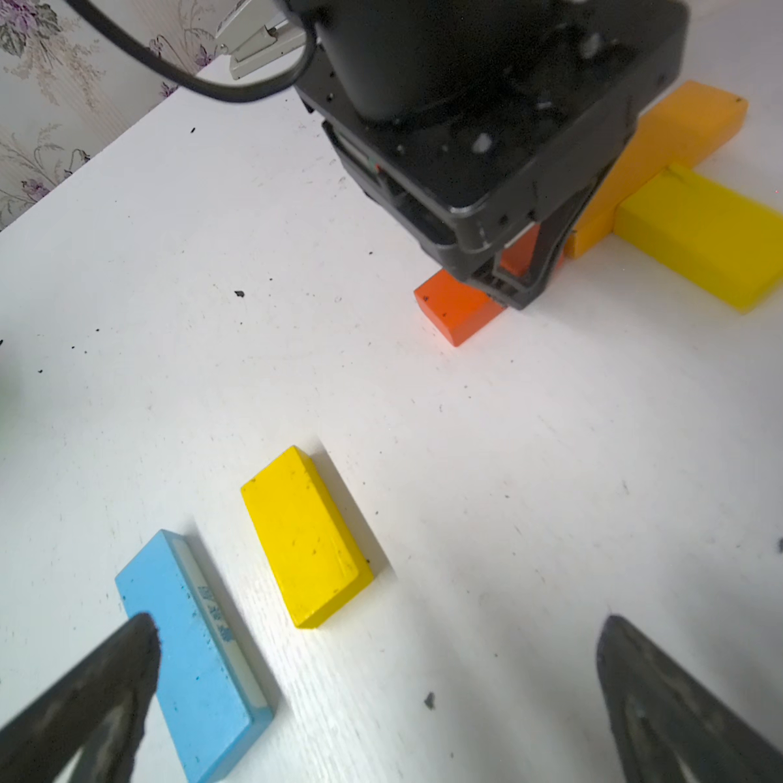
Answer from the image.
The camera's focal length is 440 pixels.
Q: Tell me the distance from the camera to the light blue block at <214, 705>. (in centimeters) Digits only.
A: 15.2
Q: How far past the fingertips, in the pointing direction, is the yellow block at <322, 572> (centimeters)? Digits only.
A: 5.2
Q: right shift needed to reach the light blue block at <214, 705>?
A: No.
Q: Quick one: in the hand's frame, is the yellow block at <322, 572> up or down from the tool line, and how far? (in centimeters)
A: 3.9 down
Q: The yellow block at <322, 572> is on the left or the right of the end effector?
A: left
